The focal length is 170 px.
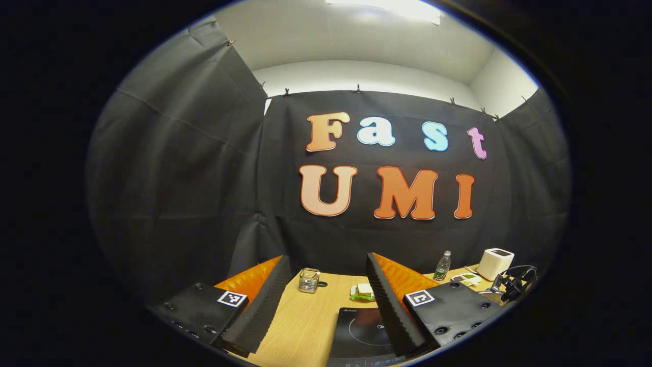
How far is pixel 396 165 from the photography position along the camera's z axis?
0.78 metres

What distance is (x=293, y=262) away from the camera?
882 mm

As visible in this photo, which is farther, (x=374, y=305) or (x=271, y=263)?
(x=374, y=305)

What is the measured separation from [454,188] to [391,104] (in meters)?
0.68

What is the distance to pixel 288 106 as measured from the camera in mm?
964

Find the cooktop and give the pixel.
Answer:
(358,331)

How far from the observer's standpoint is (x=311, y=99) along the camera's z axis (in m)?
0.94

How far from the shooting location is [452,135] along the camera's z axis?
0.71 m

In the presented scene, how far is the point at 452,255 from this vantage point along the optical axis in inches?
25.52

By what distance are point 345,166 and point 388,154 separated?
24.1 centimetres

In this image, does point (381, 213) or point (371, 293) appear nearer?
point (371, 293)

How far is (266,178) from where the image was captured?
89.4 cm

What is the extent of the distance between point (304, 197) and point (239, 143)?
0.48 m

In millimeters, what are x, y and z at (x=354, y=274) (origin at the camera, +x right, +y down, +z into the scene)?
(167, 577, 790)

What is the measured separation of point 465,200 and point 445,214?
0.17m

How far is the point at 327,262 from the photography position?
2.745 ft

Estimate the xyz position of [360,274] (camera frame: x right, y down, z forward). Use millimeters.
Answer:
(198, 578, 781)
